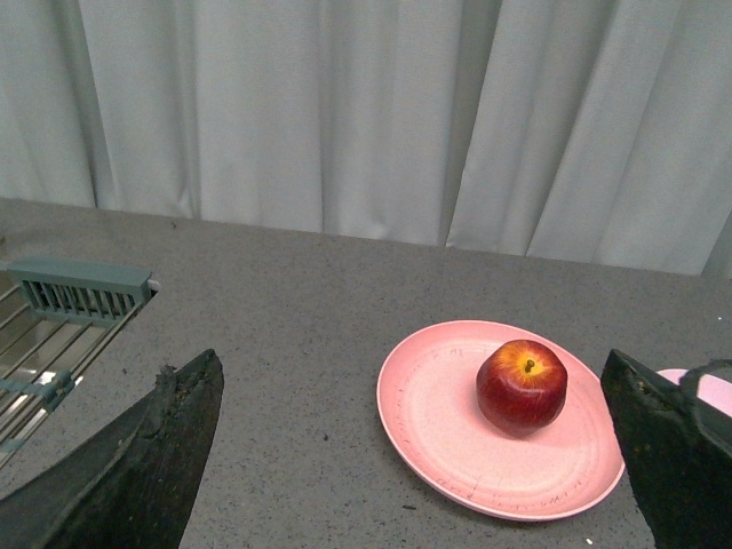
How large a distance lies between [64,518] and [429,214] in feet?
2.190

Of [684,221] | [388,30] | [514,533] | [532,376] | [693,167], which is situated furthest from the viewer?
[684,221]

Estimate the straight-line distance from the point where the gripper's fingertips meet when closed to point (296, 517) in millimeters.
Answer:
306

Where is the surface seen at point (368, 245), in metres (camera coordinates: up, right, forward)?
(0.057, 0.006, 0.720)

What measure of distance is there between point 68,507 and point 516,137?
645mm

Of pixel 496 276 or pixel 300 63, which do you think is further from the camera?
pixel 496 276

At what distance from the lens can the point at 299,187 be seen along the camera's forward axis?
2.305ft

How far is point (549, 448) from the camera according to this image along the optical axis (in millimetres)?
412

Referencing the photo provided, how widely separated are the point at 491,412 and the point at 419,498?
0.097 meters

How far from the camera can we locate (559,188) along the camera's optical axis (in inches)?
25.17

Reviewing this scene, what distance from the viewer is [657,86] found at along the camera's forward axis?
22.61 inches

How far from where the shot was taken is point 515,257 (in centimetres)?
71.2

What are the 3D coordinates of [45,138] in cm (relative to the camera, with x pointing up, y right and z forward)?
(22.5, -50.5, 71.3)

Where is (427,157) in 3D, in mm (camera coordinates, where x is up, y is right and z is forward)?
(176, 88, 646)

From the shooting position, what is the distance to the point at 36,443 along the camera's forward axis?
397 millimetres

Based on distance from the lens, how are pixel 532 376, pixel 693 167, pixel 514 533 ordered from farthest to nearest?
pixel 693 167, pixel 532 376, pixel 514 533

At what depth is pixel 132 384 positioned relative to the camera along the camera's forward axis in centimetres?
45.8

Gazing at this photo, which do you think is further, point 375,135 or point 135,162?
point 135,162

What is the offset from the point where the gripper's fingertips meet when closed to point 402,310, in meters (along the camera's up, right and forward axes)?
(-0.018, 0.037, 0.482)

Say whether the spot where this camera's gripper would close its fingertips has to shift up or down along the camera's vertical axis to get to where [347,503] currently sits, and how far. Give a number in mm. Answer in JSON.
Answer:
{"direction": "down", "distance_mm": 159}

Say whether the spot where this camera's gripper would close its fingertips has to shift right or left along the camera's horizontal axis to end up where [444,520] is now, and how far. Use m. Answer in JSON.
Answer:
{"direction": "right", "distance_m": 0.052}

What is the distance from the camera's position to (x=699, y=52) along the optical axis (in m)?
0.546

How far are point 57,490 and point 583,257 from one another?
757 mm

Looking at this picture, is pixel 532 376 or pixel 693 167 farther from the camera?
pixel 693 167

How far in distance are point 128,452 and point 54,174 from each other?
0.856m

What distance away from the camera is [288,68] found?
606 millimetres

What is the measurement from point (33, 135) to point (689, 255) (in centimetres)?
103.5
